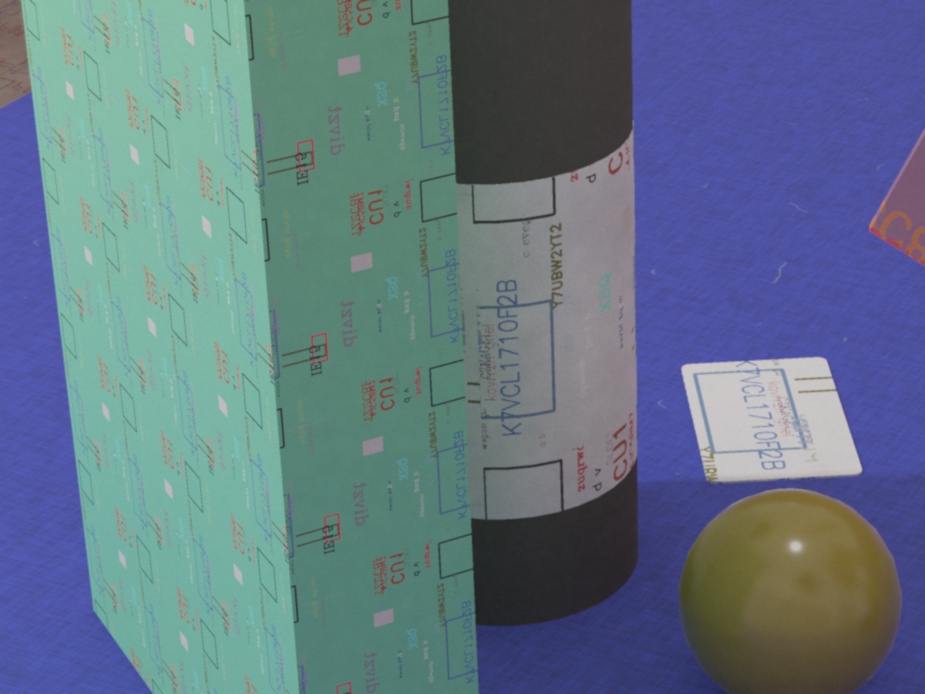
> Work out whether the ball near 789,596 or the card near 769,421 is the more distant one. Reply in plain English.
The card, I'd say.
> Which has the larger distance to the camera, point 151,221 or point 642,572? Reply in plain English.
Point 642,572 is farther.
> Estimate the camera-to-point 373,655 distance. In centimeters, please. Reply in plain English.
The depth is 75 cm.
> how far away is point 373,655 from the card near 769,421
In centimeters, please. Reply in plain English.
My estimate is 30 cm.
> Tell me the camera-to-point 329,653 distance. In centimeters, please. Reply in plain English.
Point 329,653 sits about 74 cm away.
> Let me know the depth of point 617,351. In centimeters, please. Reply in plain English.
Roughly 89 cm.
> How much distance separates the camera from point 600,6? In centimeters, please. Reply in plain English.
Estimated at 83 cm.
